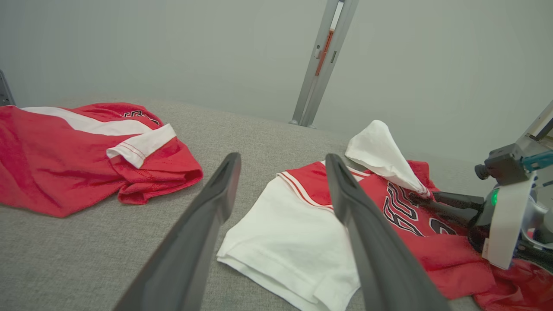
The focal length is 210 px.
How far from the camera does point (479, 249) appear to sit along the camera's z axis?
9.09 inches

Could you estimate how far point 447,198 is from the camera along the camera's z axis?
0.886 feet

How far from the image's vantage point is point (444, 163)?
0.48m

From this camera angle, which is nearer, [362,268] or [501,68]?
[362,268]

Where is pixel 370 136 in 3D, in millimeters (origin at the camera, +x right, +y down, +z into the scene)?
(151, -20, 336)

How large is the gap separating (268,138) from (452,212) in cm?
27.9

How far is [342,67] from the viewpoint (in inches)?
26.77

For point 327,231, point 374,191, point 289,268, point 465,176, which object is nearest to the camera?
point 289,268

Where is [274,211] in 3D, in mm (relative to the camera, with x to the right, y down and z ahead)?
(-2, 67, 223)

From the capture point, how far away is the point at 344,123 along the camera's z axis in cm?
79.3

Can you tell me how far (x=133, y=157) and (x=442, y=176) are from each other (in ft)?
1.71

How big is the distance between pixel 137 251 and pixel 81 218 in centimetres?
6.4

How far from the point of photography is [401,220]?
0.872ft

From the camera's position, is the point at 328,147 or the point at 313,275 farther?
the point at 328,147

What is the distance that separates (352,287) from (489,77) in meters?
0.96

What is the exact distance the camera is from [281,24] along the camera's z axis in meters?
0.61

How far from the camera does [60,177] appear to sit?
0.19m

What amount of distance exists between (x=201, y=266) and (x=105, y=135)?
0.24m

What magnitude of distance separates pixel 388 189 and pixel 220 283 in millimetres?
244

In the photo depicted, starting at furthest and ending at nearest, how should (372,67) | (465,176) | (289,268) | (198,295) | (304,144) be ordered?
(372,67) > (465,176) > (304,144) > (289,268) > (198,295)

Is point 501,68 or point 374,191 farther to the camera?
point 501,68

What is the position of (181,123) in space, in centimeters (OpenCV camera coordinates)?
(-15.7, -4.2, 34.8)

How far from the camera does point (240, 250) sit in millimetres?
182
